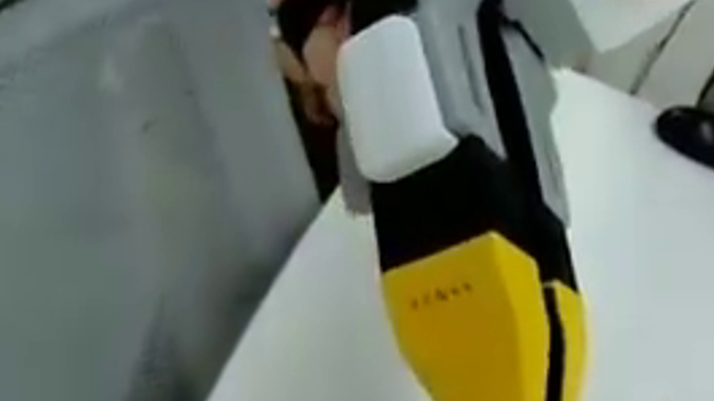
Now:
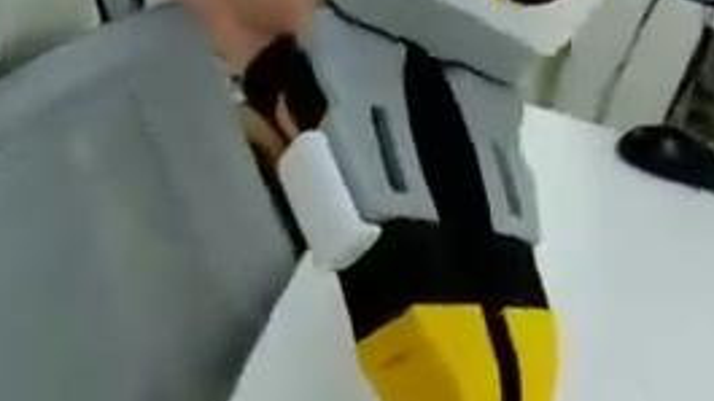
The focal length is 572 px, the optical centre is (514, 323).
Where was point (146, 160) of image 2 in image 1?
[177, 90]
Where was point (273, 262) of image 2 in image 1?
[297, 201]
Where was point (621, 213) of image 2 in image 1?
[653, 195]
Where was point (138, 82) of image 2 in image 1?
[176, 9]
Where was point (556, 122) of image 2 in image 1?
[595, 92]
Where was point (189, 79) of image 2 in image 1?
[229, 11]
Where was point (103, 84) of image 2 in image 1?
[139, 9]
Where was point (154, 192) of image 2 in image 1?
[182, 123]
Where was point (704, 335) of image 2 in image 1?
out of view
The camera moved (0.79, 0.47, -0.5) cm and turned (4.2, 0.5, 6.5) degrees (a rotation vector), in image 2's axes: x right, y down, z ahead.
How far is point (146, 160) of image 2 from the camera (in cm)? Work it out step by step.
In image 1: (177, 90)
Lens distortion: too large to triangulate
Depth ≈ 21.7 cm
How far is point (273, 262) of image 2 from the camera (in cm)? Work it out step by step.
In image 1: (297, 201)
Lens distortion: too large to triangulate
Depth ≈ 30.1 cm
